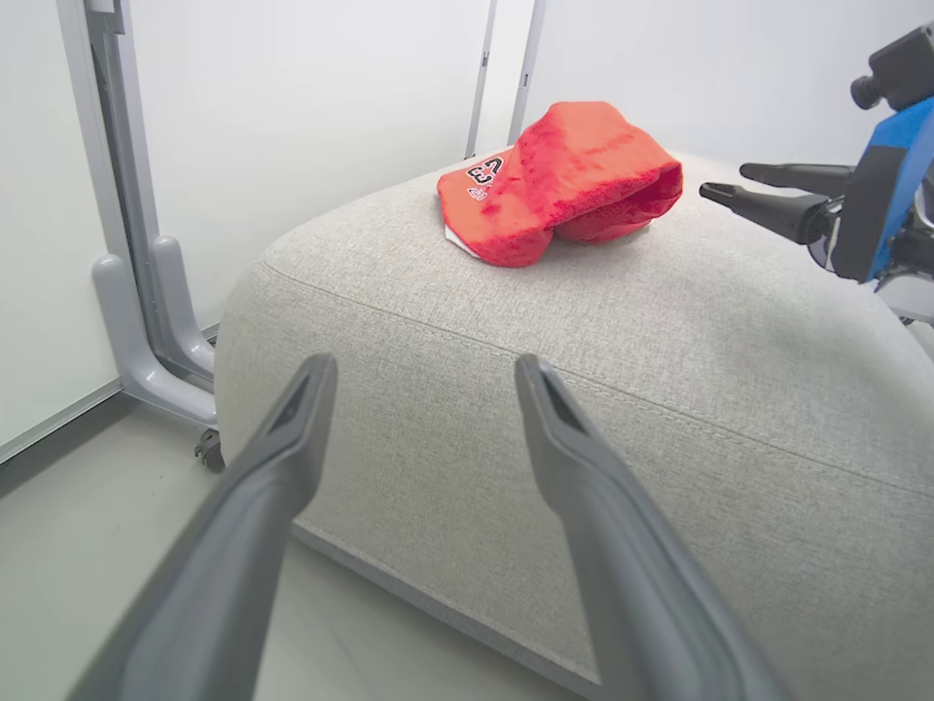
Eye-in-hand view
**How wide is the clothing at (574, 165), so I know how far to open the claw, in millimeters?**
Approximately 92 millimeters.

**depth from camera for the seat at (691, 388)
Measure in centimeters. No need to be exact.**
Depth: 26 centimeters.

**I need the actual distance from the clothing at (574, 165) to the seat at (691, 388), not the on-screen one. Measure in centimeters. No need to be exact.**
About 16 centimeters, straight-line.

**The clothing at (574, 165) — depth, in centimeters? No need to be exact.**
Maybe 32 centimeters.

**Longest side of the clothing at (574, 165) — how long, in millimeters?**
Around 166 millimeters, longest side.

